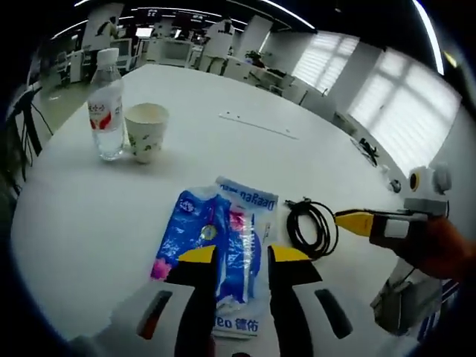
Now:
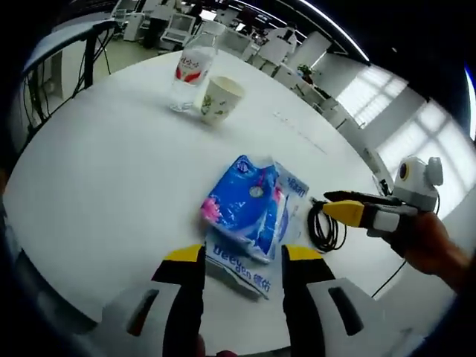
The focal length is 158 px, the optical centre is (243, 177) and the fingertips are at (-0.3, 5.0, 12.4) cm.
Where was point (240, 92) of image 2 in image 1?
[163, 115]
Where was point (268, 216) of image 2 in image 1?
[229, 259]
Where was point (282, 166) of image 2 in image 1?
[237, 184]
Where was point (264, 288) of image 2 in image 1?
[251, 328]
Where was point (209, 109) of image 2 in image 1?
[136, 148]
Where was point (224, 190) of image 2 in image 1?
[174, 242]
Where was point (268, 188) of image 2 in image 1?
[220, 226]
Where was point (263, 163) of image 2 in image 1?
[210, 193]
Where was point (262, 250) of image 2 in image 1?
[236, 297]
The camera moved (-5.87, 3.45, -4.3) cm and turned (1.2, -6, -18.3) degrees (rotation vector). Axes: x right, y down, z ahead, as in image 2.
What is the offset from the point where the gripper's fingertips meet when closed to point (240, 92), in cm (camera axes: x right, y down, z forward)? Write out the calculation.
Match in image 1: (163, 115)
Lens distortion: too large to triangulate
Depth: about 25.6 cm
Right of the camera: about -0.5 cm
Down from the camera: about -15.3 cm
Offset = (right, down, depth) - fingertips = (-0.5, -15.3, 25.6) - (-0.3, 5.0, 12.4) = (-0.2, -20.3, 13.2) cm
Between the fingers? no
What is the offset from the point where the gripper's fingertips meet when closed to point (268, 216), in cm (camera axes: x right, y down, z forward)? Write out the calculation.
Match in image 1: (229, 259)
Lens distortion: small
Corrected for the turn = (229, 259) rotated by (-1.2, 6, 18.3) degrees = (220, 256)
Parallax in x = 220 - 268 = -48 px
Pixels from centre = 220 - 243 = -23 px
Depth = (focal length * move right - pixels from centre * move ahead) / parallax = (158 * (-5.87) - (-23) * (-4.3)) / (-48) = (-927.46 - 98.9) / (-48) = -1026.36 / (-48) = 21.4 cm
Right of the camera: about 3.5 cm
Down from the camera: about 5.5 cm
Offset = (right, down, depth) - fingertips = (3.5, 5.5, 21.4) - (-0.3, 5.0, 12.4) = (3.8, 0.5, 9.0) cm
Between the fingers? no
